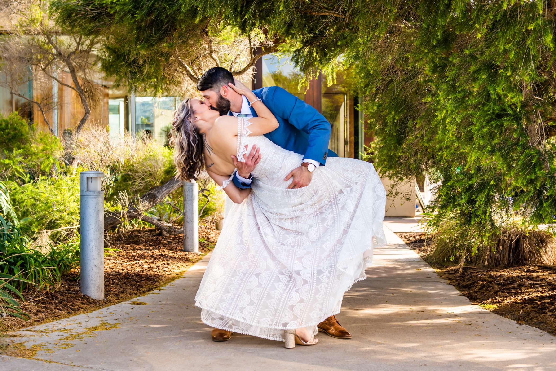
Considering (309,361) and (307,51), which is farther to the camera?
(307,51)

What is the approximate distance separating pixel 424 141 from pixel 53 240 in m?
4.02

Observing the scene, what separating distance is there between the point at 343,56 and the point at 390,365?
11.6ft

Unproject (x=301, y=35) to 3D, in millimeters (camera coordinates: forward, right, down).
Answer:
(4406, 203, -1310)

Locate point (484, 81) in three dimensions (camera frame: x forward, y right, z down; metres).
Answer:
(3.00, 1.23, -0.62)

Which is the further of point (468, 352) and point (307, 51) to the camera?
point (307, 51)

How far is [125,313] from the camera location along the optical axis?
387 centimetres

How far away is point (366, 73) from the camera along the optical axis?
4.91m

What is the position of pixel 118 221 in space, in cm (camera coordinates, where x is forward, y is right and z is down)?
(667, -210, 48)

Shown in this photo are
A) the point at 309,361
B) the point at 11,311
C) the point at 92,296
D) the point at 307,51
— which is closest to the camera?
the point at 309,361

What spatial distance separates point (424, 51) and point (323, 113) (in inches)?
369

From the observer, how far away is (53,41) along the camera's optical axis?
9749mm

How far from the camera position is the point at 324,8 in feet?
13.2

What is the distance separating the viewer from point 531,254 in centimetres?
557

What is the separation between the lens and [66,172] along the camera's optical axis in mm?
7891

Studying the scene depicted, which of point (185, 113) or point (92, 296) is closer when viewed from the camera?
point (185, 113)

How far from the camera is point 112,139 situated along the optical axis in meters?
9.02

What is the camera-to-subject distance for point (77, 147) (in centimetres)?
880

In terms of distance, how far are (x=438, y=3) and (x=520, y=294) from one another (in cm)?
267

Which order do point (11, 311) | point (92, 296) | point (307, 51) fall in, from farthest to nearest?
point (307, 51)
point (92, 296)
point (11, 311)

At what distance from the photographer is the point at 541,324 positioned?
351cm

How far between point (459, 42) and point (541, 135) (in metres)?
0.88

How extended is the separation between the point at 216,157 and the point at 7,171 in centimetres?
574
